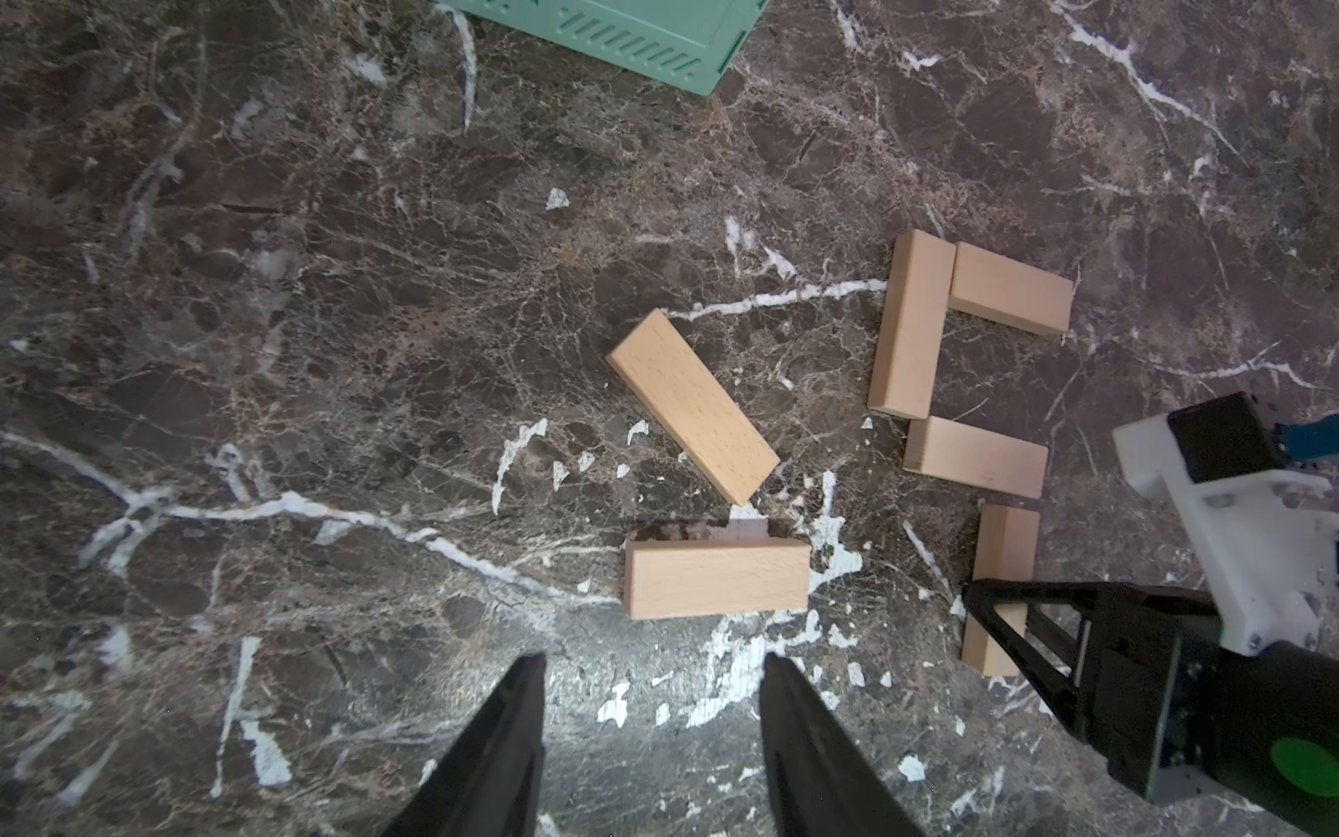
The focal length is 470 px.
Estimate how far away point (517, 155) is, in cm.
20.0
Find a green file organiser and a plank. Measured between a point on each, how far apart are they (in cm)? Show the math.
Green file organiser: at (676, 42), depth ≈ 19.4 cm
Plank: at (657, 364), depth ≈ 20.6 cm
Offset across the image ≈ 12.4 cm
Depth offset = 20.6 − 19.4 = 1.2 cm
Straight-line distance = √(offset across the image² + depth offset²) = √(12.4² + 1.2²) = 12.5 cm
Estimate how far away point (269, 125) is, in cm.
17.4
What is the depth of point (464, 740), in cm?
7.2
